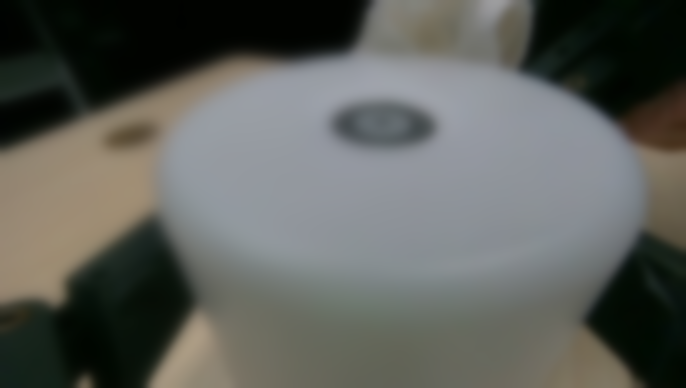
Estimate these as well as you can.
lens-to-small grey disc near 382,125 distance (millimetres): 64
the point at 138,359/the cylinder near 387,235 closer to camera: cylinder near 387,235
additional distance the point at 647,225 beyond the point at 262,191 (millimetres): 165
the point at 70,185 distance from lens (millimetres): 270
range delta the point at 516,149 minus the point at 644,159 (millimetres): -218
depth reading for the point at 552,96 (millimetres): 62
